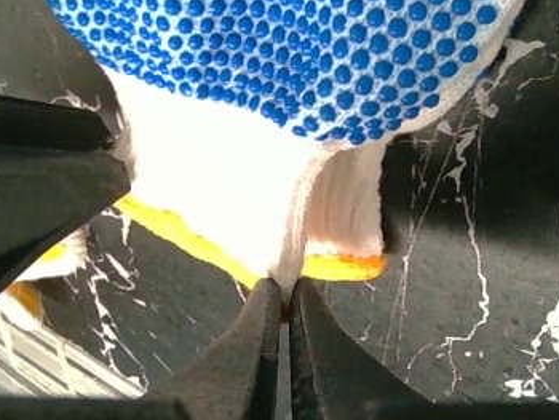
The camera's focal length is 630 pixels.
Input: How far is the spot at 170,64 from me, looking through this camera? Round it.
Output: about 13 cm
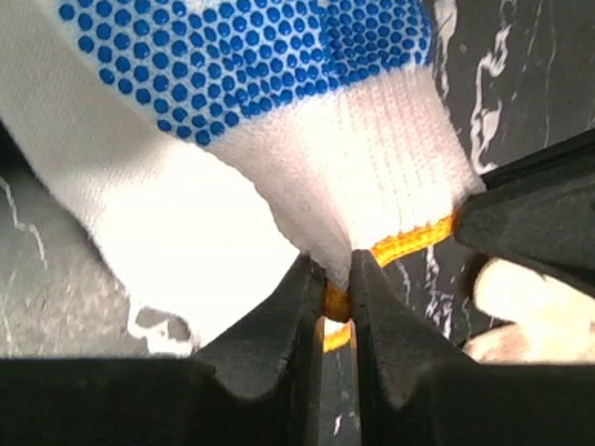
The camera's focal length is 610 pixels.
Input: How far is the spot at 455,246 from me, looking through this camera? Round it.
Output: about 29 cm
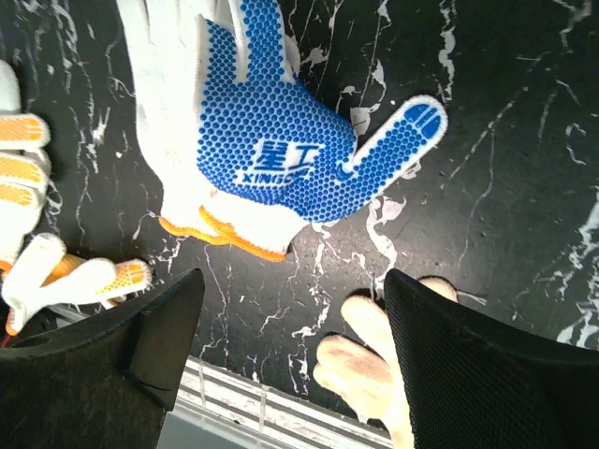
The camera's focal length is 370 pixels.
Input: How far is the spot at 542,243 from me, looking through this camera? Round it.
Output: about 22 cm
